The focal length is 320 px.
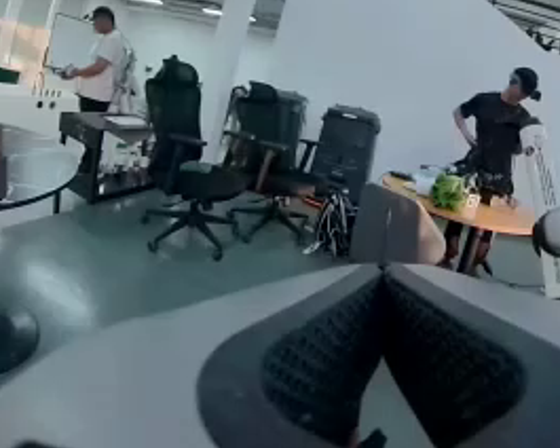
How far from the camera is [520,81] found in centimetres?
152.1

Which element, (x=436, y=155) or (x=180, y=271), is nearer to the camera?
(x=180, y=271)

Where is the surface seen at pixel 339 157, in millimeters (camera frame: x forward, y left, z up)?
(3084, -565, 638)

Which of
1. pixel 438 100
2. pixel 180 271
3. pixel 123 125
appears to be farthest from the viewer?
pixel 438 100

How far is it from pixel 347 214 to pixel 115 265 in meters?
1.587

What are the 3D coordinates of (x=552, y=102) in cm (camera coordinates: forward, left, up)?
(254.3, -303.7, 118.2)

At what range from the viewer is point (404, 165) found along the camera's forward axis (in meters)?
3.463

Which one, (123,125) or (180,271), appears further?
(123,125)

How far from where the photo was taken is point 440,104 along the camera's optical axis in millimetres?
3094

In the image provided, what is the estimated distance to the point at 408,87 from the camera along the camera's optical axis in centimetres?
317.0

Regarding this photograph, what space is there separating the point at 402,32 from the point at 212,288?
3.212 metres

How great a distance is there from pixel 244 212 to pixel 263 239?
1.177 feet

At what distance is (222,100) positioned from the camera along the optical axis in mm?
3294

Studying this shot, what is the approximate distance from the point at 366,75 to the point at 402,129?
789mm

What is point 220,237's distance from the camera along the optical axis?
2509 millimetres

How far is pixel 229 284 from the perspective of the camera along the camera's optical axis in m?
2.016

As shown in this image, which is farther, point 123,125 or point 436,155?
point 436,155

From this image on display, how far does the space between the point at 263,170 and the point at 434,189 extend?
1235mm

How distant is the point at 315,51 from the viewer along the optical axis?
3467 millimetres

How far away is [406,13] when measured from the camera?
288.5 cm

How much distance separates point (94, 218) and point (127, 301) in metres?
0.938

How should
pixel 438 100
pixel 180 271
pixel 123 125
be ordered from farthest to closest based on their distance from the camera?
pixel 438 100 → pixel 123 125 → pixel 180 271

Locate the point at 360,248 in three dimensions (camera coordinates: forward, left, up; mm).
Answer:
(1450, -351, -119)
